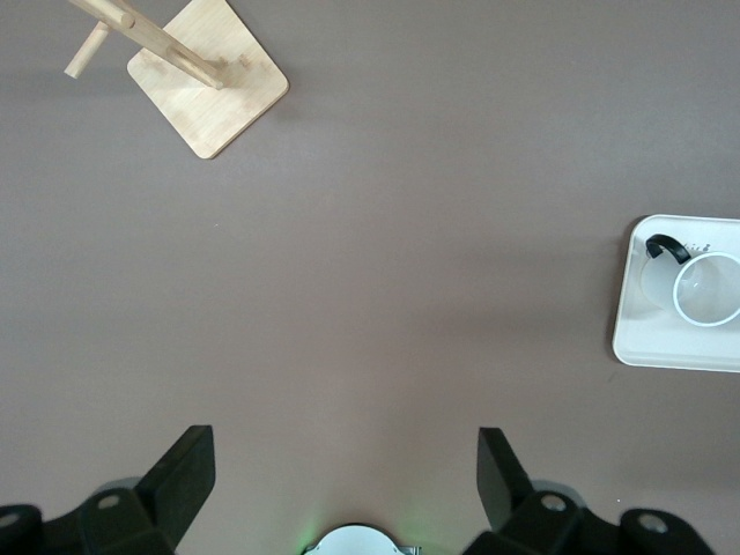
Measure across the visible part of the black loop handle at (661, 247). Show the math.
Physical size ≈ 5.4 cm
Edge pixels: (647, 244), (688, 253)
Size in the image = sqrt((688 - 647)^2 + (253 - 244)^2) = 42 px
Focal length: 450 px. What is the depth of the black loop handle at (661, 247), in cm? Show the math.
Depth = focal length * physical size / size in the image = 450 * 5.4 / 42 = 57.9 cm
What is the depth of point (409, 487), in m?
0.712
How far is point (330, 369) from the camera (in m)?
0.677
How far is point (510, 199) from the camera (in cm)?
62.2
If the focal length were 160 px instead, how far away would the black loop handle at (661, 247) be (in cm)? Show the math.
Depth = focal length * physical size / size in the image = 160 * 5.4 / 42 = 20.6 cm
